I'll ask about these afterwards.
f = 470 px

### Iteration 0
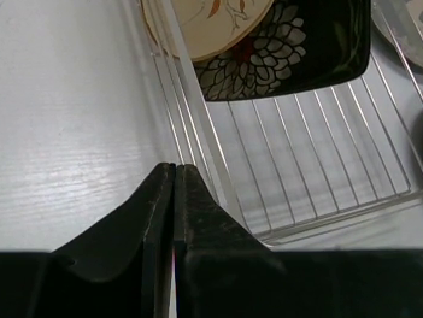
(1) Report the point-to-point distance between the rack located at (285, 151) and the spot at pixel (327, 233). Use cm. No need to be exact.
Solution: 10 cm.
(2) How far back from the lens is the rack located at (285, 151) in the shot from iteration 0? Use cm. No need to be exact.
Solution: 52 cm.

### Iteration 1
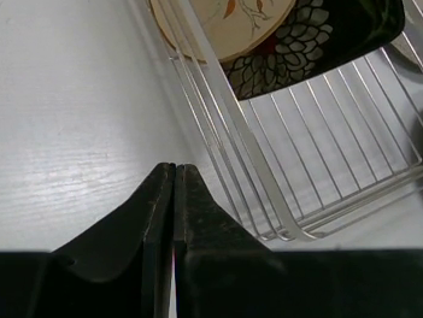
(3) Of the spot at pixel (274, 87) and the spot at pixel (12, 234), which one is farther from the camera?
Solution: The spot at pixel (274, 87).

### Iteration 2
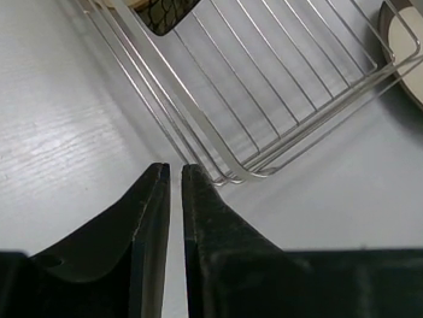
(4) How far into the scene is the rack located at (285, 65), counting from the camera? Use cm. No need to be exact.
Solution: 52 cm.
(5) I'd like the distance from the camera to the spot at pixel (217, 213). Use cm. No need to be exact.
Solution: 10 cm.

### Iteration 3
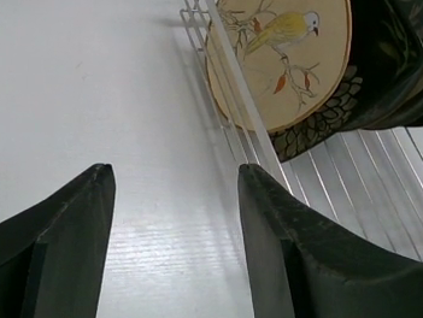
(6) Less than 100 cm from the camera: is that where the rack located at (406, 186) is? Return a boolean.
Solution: True
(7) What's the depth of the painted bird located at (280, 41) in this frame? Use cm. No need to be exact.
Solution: 47 cm.
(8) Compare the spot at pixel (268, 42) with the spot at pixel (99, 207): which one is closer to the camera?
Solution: The spot at pixel (99, 207).
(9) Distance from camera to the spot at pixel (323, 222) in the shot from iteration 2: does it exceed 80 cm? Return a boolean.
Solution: False
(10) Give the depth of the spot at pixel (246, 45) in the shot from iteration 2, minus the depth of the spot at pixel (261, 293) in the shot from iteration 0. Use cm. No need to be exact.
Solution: 48 cm.
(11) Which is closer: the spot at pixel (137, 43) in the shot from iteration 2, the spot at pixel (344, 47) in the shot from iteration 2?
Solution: The spot at pixel (137, 43) in the shot from iteration 2.
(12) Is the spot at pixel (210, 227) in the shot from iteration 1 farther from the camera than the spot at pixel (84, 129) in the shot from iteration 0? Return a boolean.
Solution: False
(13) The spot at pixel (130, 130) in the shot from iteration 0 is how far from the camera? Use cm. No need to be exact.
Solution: 44 cm.
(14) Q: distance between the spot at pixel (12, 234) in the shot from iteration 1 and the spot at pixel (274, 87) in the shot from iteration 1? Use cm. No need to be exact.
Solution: 25 cm.
